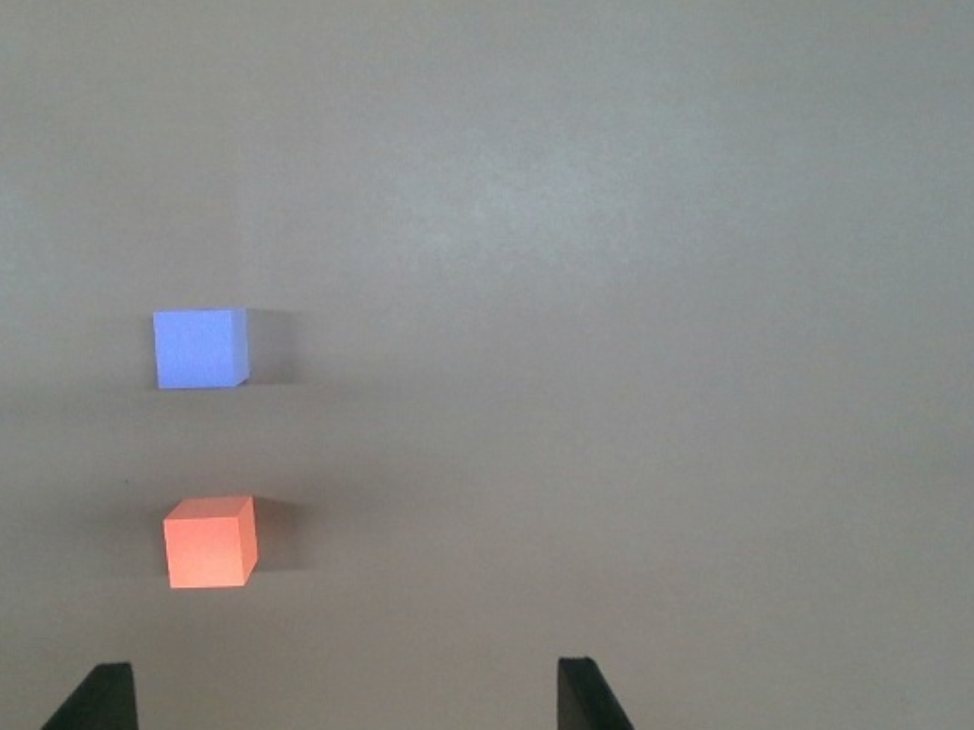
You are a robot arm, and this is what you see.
**The orange block at [211, 542] is how far from the camera? In m, please.**
0.583

**Compute the distance between the fingertips and the blue block at [202, 352]. In m, please.**
0.429

**The orange block at [211, 542], left or right of the fingertips, and how much? In m, please. Count right as positive.**
-0.135

